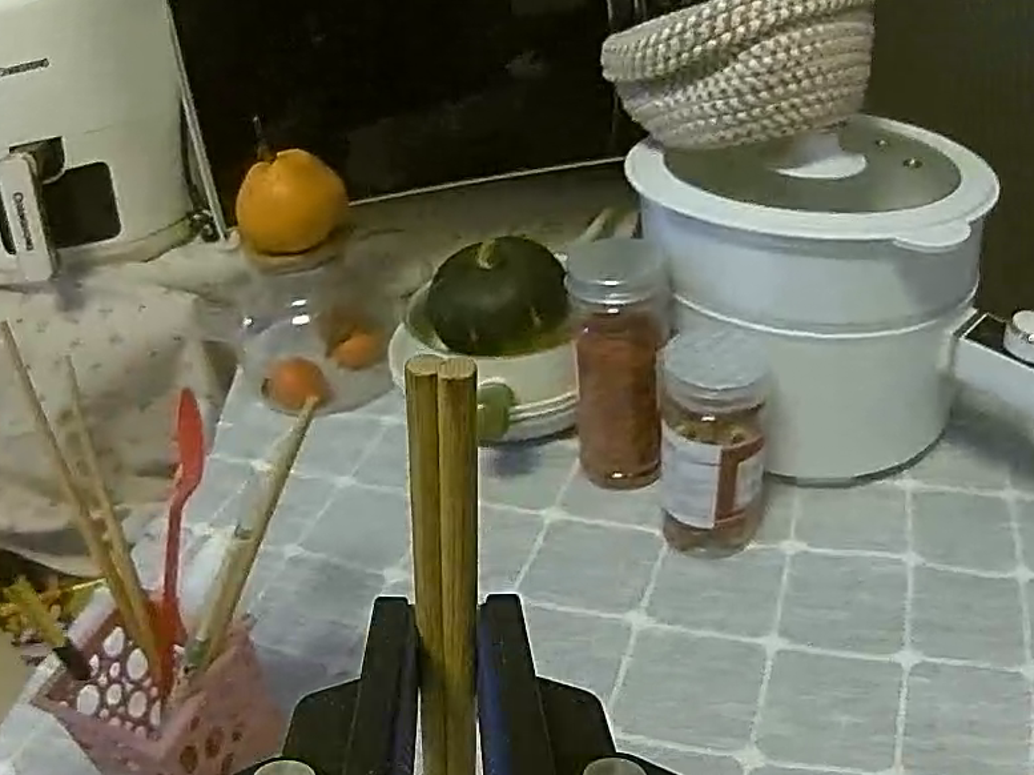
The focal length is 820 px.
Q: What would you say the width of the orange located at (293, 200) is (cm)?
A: 8 centimeters
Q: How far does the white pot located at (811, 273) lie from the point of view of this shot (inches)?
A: 15 inches
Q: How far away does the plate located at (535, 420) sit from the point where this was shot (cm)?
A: 53 centimeters
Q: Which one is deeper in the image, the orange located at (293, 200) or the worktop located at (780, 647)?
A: the orange
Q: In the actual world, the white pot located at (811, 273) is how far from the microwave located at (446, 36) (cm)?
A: 35 centimeters
